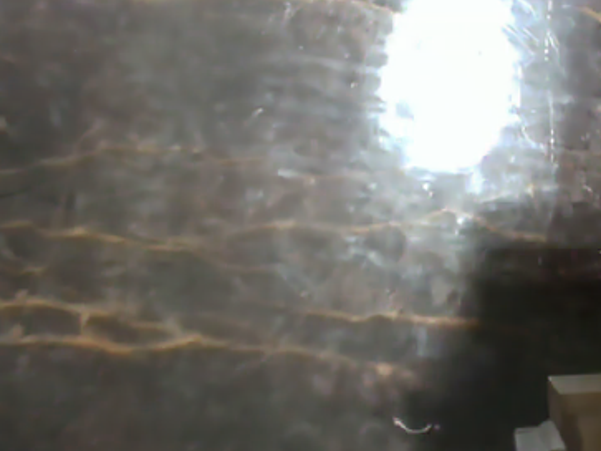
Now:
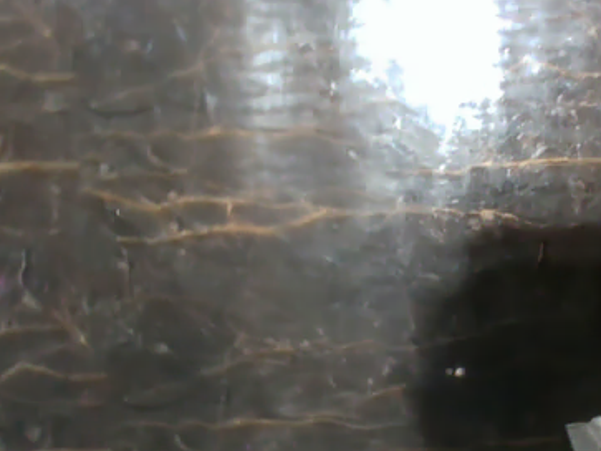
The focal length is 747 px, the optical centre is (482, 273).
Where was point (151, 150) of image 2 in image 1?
[4, 241]
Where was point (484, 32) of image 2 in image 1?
[404, 169]
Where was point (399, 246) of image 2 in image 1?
[275, 388]
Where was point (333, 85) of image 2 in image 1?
[224, 200]
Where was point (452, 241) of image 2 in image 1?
[337, 391]
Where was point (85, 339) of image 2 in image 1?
out of view
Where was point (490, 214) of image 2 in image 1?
[385, 369]
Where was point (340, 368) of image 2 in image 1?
out of view
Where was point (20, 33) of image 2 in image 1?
out of view
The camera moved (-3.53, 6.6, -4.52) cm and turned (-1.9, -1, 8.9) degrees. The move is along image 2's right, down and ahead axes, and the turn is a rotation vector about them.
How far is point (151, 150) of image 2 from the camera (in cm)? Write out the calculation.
Match in image 1: (4, 241)
Lens distortion: small
Corrected for the turn = (4, 241) rotated by (1.9, 1, -8.9) degrees = (21, 289)
Shift in y = 289 - 150 = 139 px
Pixels from centre = 289 - 273 = 16 px
Depth = (focal length * move down - pixels from centre * move ahead) / shift = (747 * 6.6 - 16 * (-4.52)) / 139 = (4930.2 - (-72.32)) / 139 = 5002.52 / 139 = 36.0 cm
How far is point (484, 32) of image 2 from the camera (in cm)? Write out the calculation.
Match in image 1: (404, 169)
Lens distortion: small
Corrected for the turn = (404, 169) rotated by (1.9, 1, -8.9) degrees = (400, 156)
Shift in y = 156 - 32 = 124 px
Pixels from centre = 156 - 273 = -117 px
Depth = (focal length * move down - pixels from centre * move ahead) / shift = (747 * 6.6 - (-117) * (-4.52)) / 124 = (4930.2 - 528.84) / 124 = 4401.36 / 124 = 35.5 cm
